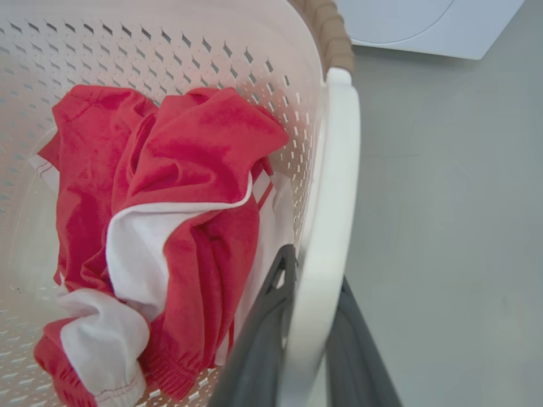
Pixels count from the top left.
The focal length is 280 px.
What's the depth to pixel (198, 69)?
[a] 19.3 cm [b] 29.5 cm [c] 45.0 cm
a
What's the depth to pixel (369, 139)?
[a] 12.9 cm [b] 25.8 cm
b
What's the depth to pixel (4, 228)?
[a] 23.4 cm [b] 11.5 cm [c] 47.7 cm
a
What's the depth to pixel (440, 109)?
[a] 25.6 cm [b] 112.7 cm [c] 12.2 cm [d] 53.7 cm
a
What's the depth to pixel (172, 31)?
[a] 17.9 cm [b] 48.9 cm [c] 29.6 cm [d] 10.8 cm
a
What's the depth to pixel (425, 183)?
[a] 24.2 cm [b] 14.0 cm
a
